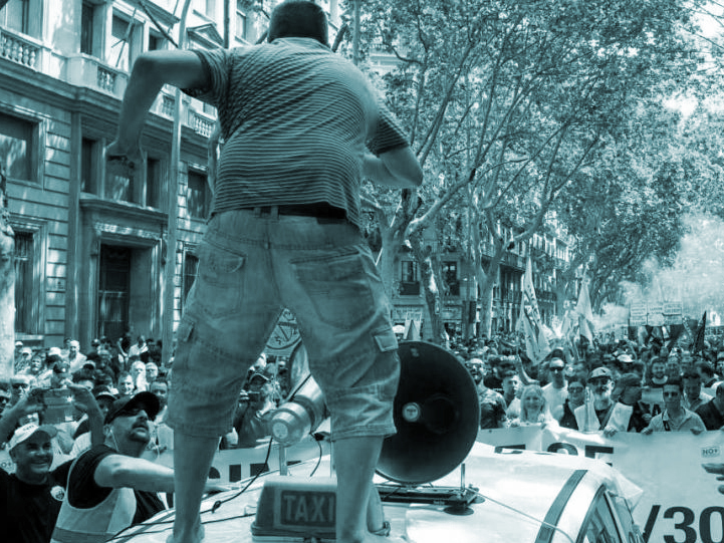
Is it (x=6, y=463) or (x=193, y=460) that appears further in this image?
(x=6, y=463)

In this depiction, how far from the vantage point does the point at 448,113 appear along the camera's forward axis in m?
28.7

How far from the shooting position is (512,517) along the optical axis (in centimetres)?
298

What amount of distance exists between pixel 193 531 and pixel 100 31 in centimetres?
2719

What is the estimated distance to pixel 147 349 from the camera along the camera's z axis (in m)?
22.3

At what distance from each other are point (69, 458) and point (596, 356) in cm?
1524

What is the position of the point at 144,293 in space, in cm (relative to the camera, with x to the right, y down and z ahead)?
(-590, 61, 2993)

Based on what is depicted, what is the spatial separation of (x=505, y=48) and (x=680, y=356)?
689cm

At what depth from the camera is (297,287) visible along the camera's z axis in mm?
2859

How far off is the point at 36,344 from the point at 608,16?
14.5 meters

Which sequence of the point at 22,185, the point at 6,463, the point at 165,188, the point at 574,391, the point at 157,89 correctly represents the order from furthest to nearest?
the point at 165,188
the point at 22,185
the point at 574,391
the point at 6,463
the point at 157,89

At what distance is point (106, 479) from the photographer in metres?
4.18

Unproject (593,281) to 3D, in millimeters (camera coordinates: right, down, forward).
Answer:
(11491, 493, 53006)

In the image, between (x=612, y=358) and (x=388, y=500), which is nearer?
(x=388, y=500)

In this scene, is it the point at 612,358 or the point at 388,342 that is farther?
the point at 612,358

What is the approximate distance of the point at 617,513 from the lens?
381 centimetres

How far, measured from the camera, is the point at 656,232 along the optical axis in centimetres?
4675

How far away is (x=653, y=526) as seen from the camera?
7743mm

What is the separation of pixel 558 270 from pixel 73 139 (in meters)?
33.2

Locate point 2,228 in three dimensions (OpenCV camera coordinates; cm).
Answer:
(-443, -53, 1376)

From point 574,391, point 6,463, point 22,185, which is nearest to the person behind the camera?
point 6,463

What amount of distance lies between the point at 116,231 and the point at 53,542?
24081 millimetres

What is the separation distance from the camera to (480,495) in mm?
3214
